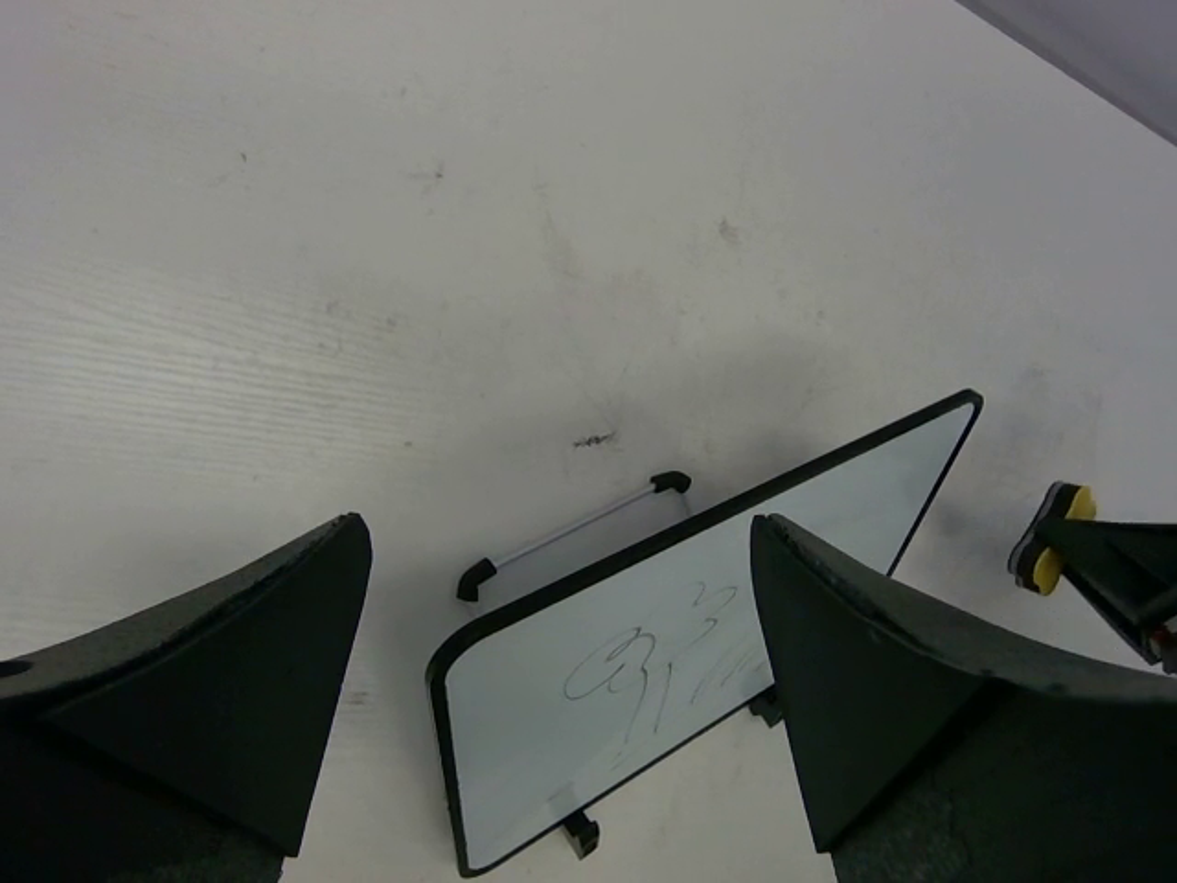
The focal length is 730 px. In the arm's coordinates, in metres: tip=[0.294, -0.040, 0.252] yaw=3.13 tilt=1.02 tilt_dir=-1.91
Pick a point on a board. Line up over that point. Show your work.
Board: pixel (565, 690)
Going straight down, the gripper lands at: (354, 504)
Gap right in the image ≈ 0.061 m
Gap up in the image ≈ -0.070 m
Image right, in the arm's axes = (cos(yaw), sin(yaw)) = (cos(3.13), sin(3.13)) = (-1.000, 0.012)
Image up, in the arm's axes = (-sin(yaw), cos(yaw)) = (-0.012, -1.000)
Move = gap right × image right + gap up × image up = 0.061 × (-1.000, 0.012) + (-0.070) × (-0.012, -1.000) = (-0.060, 0.071) m
New position = tip + move = (0.294, -0.040) + (-0.060, 0.071) = (0.234, 0.031) m
Length of the move = √((-0.060)² + 0.071²) = 0.093 m
Lined up before moving (within 0.02 m)? 0.093 ≥ 0.02, so no
